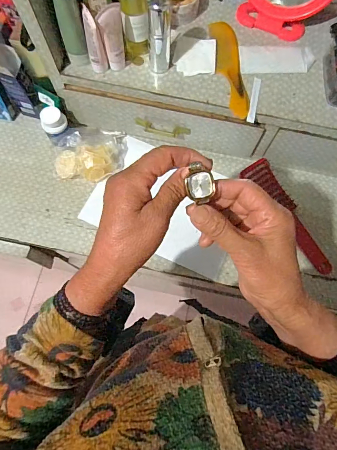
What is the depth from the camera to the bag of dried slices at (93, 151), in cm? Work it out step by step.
Opposite edges: (54, 149), (127, 149)
Actual size across the line of sight ≈ 14.8 cm
Size in pixels = 127 − 54 = 73 px
Focal length ≈ 320 px
Depth = focal length × actual size / size in pixels = 320 × 14.8 / 73 = 64.9 cm
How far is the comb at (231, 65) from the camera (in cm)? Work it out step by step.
Opposite edges: (219, 21), (238, 119)
Actual size across the line of sight ≈ 17.7 cm
Size in pixels = √((238 − 219)² + (119 − 21)²) = 100 px
Depth = focal length × actual size / size in pixels = 320 × 17.7 / 100 = 56.6 cm
